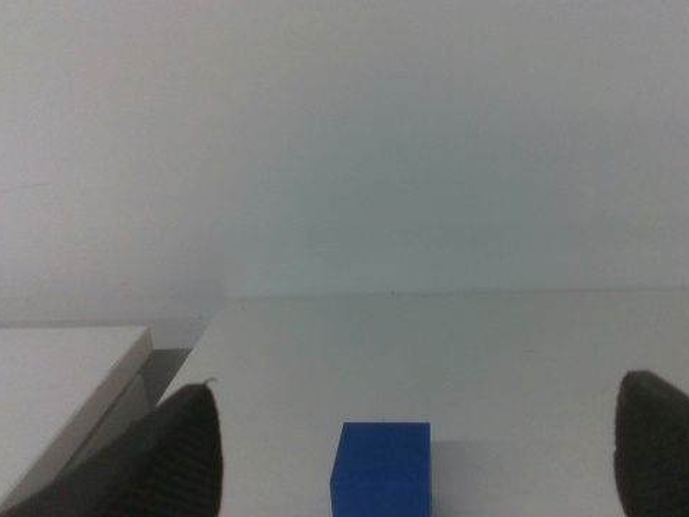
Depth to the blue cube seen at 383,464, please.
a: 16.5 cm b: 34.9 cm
b: 34.9 cm

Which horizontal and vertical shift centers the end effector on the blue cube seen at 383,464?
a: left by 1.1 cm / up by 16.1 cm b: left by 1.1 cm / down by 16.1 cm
b: left by 1.1 cm / down by 16.1 cm

